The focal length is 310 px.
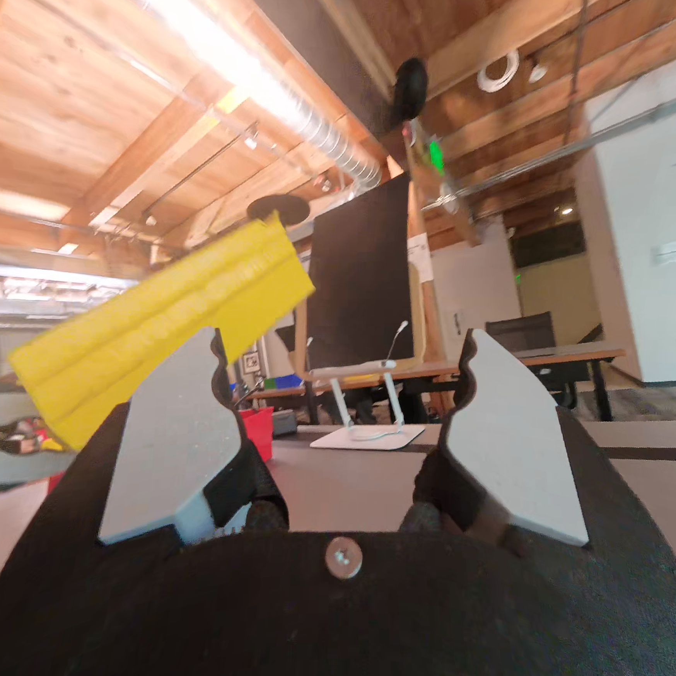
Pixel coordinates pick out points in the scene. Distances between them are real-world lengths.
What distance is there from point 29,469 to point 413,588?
35.5 centimetres

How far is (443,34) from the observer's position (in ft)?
8.80

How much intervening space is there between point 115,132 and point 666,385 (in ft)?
21.09

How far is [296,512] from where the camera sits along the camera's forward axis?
0.39 meters

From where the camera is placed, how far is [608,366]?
15.699ft

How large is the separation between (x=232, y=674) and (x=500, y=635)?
3.5 centimetres

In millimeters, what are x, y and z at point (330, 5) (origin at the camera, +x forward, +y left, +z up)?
(1947, 46, 2021)

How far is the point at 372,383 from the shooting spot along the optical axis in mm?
1999

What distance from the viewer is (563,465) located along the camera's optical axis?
0.222 feet

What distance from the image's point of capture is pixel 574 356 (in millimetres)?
1426

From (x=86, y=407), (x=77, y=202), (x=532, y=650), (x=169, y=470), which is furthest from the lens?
(x=77, y=202)

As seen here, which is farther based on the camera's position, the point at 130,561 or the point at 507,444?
the point at 507,444

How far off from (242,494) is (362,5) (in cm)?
340.4

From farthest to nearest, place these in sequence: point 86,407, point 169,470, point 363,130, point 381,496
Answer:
point 363,130, point 381,496, point 86,407, point 169,470

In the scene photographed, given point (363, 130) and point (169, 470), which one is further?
point (363, 130)

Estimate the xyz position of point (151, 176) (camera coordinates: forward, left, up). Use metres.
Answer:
(3.294, 1.926, 1.656)

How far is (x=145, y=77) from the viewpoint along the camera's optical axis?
264.6 cm

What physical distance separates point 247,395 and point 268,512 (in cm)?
264.5

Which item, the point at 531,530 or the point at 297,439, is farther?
the point at 297,439

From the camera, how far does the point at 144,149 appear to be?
319.4 centimetres

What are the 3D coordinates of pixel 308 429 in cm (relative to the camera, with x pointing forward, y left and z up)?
(88.6, 8.5, -26.4)

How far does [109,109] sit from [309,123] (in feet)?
6.52

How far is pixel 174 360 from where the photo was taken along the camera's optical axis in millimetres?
102
